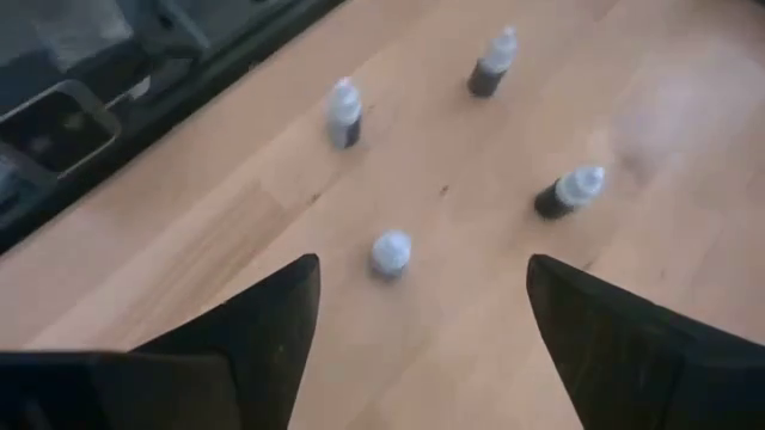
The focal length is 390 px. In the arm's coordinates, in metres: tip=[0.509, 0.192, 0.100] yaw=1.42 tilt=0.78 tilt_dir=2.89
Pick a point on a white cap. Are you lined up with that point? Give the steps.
White cap: at (580, 185)
Going straight down, the gripper lands at: (381, 327)
Offset right in the image: about 0.096 m
Offset up in the image: about 0.065 m
Image right, in the arm's axes = (cos(yaw), sin(yaw)) = (cos(1.42), sin(1.42)) = (0.150, 0.989)
Image up, in the arm's axes = (-sin(yaw), cos(yaw)) = (-0.989, 0.150)
Move = offset right * image right + offset up * image up = 0.096 * (0.150, 0.989) + 0.065 * (-0.989, 0.150) = (-0.050, 0.105) m
New position = tip + move = (0.509, 0.192) + (-0.050, 0.105) = (0.459, 0.297) m
Distance to move = sqrt((-0.050)^2 + 0.105^2) = 0.116 m
Lined up (within 0.02 m)? 0.116 >= 0.02, so no
